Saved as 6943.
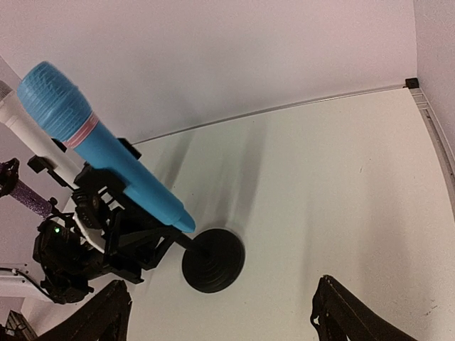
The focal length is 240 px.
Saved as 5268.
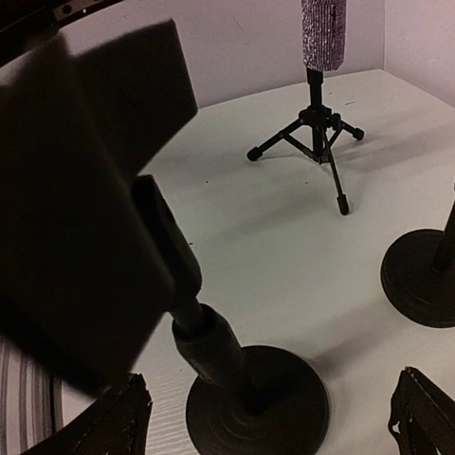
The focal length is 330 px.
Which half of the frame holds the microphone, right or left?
right
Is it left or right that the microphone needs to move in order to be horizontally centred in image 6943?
right
